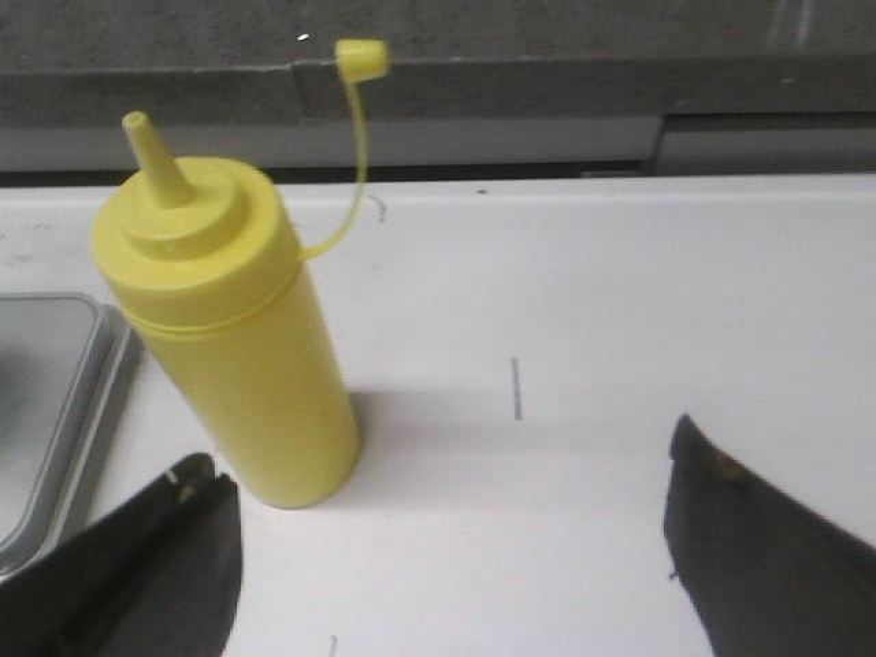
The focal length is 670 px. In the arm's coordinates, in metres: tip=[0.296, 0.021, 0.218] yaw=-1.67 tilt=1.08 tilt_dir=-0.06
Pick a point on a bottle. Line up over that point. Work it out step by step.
Bottle: pixel (226, 322)
Going straight down, the gripper lands: below the image
Error right in the image ≈ -0.071 m
Error up in the image ≈ 0.083 m
Image right, in the arm's axes = (cos(yaw), sin(yaw)) = (cos(-1.67), sin(-1.67)) = (-0.099, -0.995)
Image up, in the arm's axes = (-sin(yaw), cos(yaw)) = (0.995, -0.099)
Move = error right * image right + error up * image up = -0.071 * (-0.099, -0.995) + 0.083 * (0.995, -0.099) = (0.090, 0.062) m
New position = tip + move = (0.296, 0.021) + (0.090, 0.062) = (0.386, 0.083) m
Distance to move = sqrt(0.090^2 + 0.062^2) = 0.109 m
Already lined up (within 0.02 m)? 0.109 >= 0.02, so no
